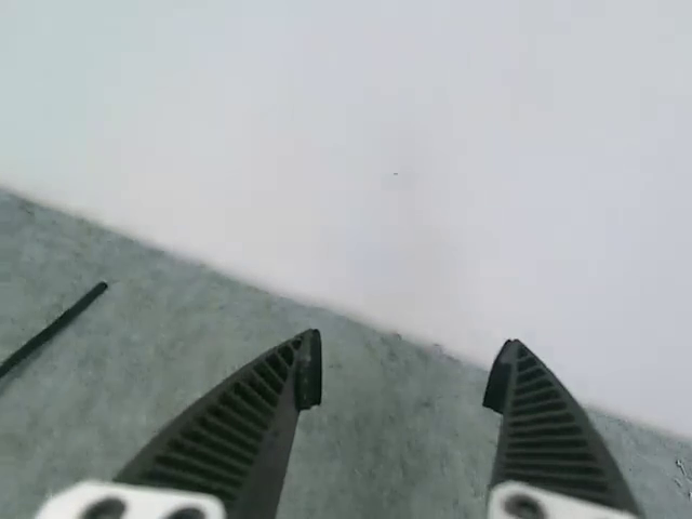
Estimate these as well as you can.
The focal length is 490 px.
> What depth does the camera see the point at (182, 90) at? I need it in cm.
approx. 25.7 cm
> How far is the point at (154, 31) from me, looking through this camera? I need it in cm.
approx. 23.7 cm
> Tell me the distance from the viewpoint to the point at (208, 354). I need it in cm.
approx. 30.8 cm
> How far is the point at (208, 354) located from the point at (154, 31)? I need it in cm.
approx. 18.4 cm
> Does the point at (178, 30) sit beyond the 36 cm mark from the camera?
no
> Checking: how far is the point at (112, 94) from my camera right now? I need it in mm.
approx. 264 mm
